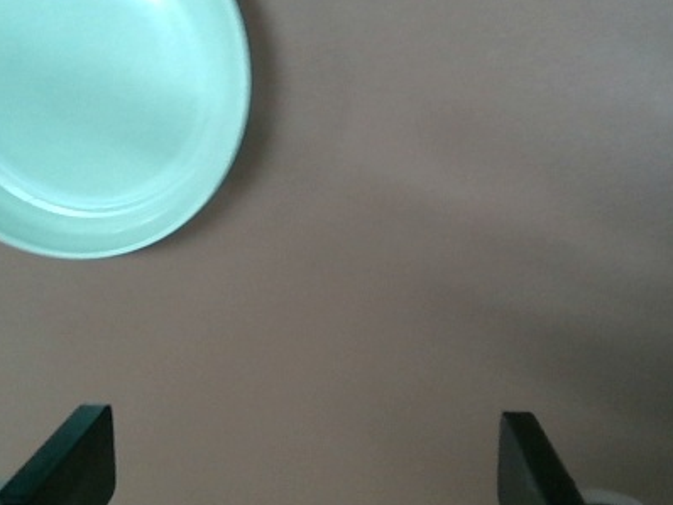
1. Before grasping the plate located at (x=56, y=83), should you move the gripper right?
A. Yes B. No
B
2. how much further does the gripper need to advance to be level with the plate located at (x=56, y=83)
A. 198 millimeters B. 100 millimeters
A
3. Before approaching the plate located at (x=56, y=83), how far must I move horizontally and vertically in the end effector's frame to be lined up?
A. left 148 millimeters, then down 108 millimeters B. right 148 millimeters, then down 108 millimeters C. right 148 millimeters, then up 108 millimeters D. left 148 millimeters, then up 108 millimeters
D
